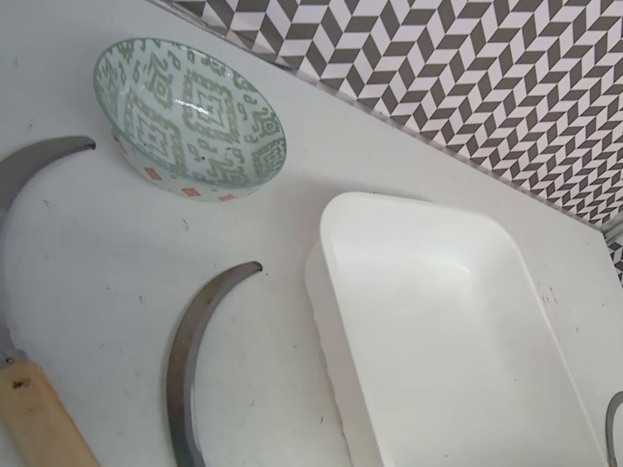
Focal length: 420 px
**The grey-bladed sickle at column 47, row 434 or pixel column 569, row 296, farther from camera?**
Pixel column 569, row 296.

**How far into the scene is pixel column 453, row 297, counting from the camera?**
Approx. 18.3 inches.

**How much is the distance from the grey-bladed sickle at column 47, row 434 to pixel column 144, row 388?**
Approx. 2.2 inches.

